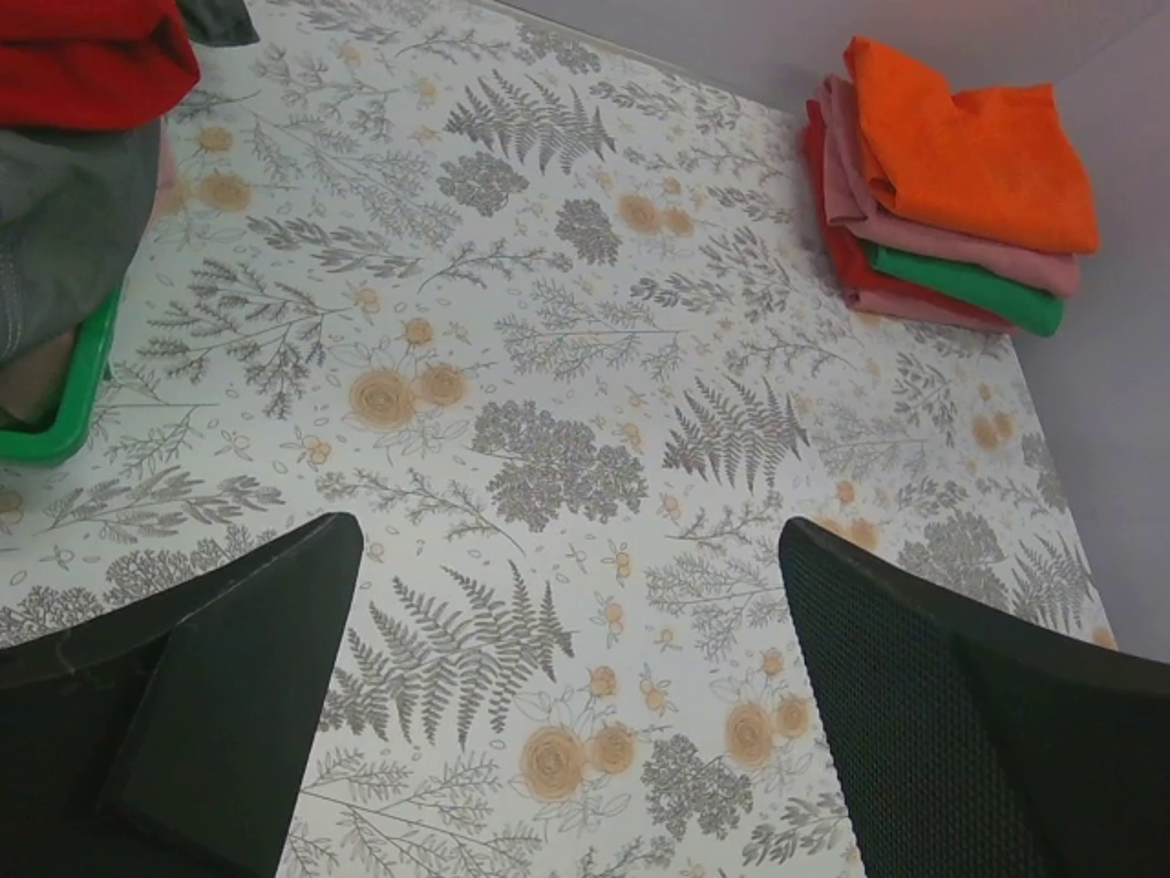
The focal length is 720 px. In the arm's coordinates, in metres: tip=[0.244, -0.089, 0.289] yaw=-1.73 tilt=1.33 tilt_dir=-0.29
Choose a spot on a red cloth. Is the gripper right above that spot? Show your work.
Red cloth: pixel (106, 64)
Spot straight below the gripper: (313, 667)
Error right in the picture ≈ -0.138 m
Error up in the picture ≈ 0.209 m
Picture right, in the arm's axes = (cos(yaw), sin(yaw)) = (cos(-1.73), sin(-1.73)) = (-0.159, -0.987)
Picture up, in the arm's axes = (-sin(yaw), cos(yaw)) = (0.987, -0.159)
Move = error right × picture right + error up × picture up = -0.138 × (-0.159, -0.987) + 0.209 × (0.987, -0.159) = (0.228, 0.103) m
New position = tip + move = (0.244, -0.089) + (0.228, 0.103) = (0.472, 0.014) m
Distance to move = √(0.228² + 0.103²) = 0.250 m
Lined up (within 0.02 m)? 0.250 ≥ 0.02, so no
